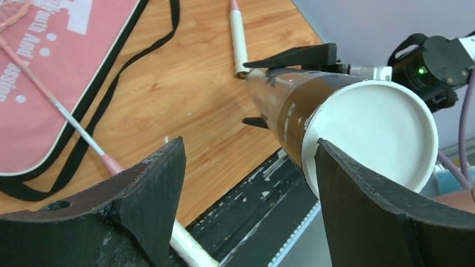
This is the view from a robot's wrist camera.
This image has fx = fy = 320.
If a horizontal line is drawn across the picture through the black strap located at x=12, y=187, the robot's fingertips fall above it.
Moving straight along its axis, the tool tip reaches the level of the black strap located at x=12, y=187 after 67 millimetres.
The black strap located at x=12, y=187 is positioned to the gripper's left.
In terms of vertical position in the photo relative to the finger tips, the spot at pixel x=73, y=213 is further down.
